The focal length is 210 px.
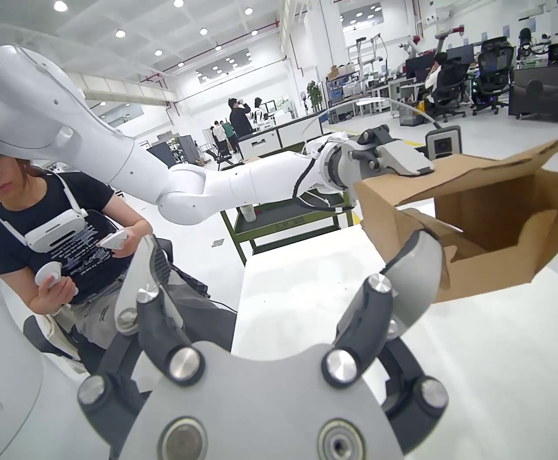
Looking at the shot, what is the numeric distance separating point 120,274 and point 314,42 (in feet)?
21.184

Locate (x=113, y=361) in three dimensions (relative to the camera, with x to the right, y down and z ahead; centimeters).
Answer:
(-5.3, 4.7, 6.8)

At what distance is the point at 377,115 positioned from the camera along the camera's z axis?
5012 millimetres

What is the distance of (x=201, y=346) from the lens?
2.56 inches

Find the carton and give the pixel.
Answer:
(484, 218)

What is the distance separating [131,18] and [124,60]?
3.857 feet

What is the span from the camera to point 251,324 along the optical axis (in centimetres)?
44.9

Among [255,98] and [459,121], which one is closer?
[459,121]

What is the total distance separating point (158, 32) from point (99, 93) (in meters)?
1.950

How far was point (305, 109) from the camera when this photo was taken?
18.208 ft

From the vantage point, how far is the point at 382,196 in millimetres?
131

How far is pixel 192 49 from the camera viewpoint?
5.390 m

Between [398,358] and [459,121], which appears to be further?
[459,121]

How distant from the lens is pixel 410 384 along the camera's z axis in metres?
0.064

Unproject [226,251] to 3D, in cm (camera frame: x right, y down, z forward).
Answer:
(-38.1, 25.0, 189.1)

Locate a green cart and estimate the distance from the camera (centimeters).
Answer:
[283,227], 108.7 centimeters

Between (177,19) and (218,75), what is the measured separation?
59.92 inches

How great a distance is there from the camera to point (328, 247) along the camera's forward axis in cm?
57.0

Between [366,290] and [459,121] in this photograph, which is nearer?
[366,290]
